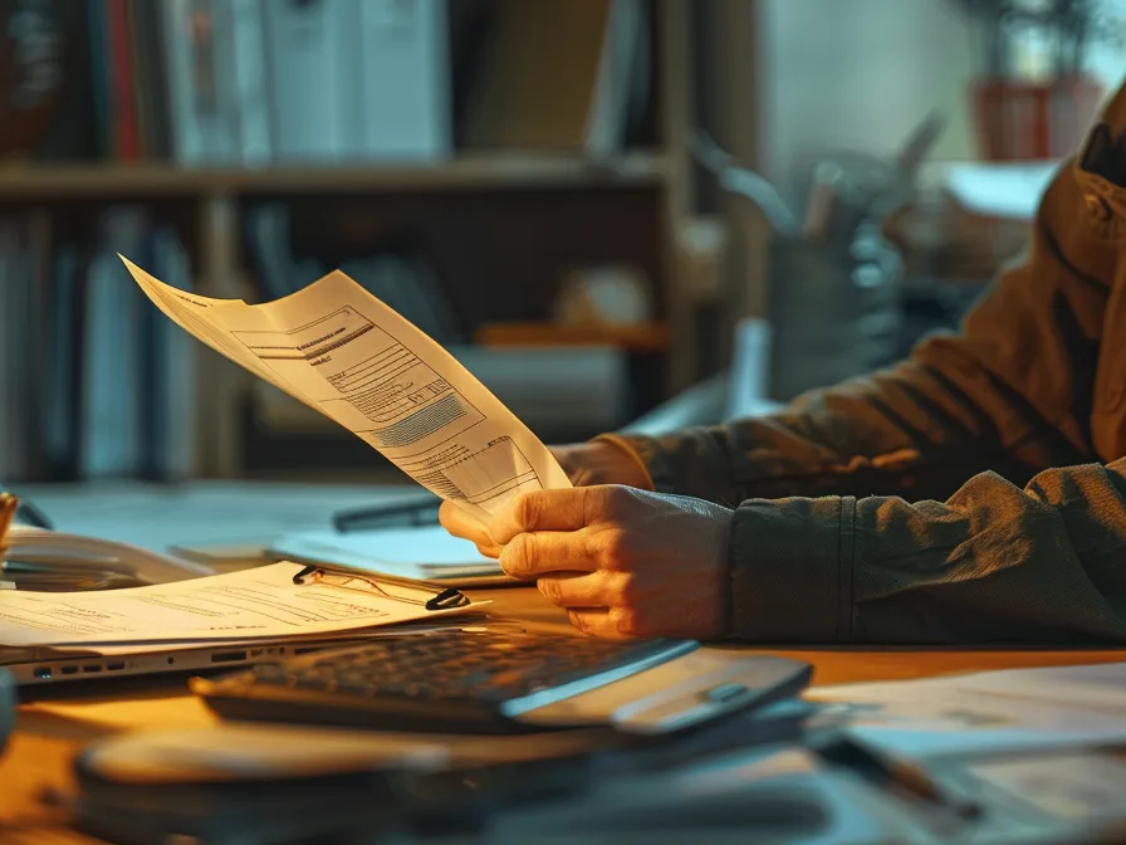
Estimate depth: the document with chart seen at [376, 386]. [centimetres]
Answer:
138 centimeters
